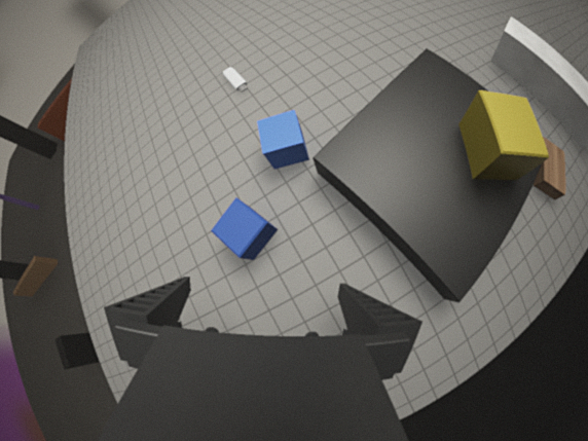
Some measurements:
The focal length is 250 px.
pre-approach TCP alignment for the cube at column 244, row 230 = 15 mm to the left, then 26 mm up
Image vertical correction to aim the gripper at the cube at column 502, row 137 = up
Wrist-cam up/down from the gripper's centerline toward the block at column 543, row 175 = up
alignment offset from the gripper axis to the plug = 33 mm to the left, then 162 mm up
